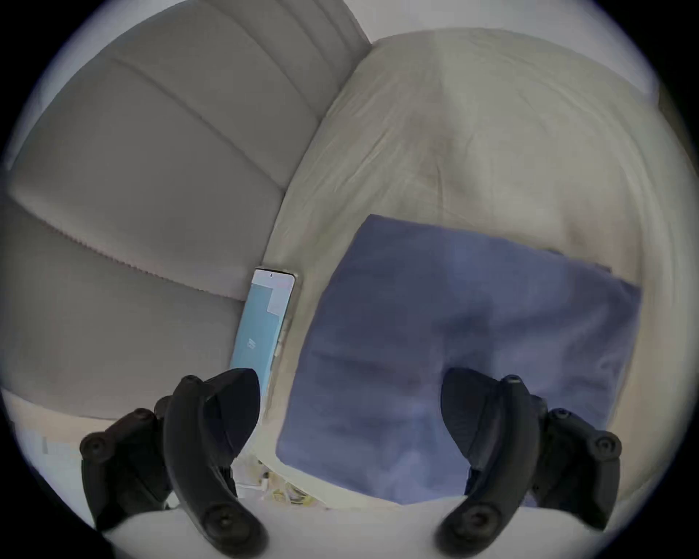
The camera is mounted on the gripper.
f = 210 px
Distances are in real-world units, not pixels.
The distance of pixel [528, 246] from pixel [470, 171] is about 9.2 cm.
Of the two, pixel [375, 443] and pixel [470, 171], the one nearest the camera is pixel [375, 443].
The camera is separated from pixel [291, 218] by 25.5 cm.
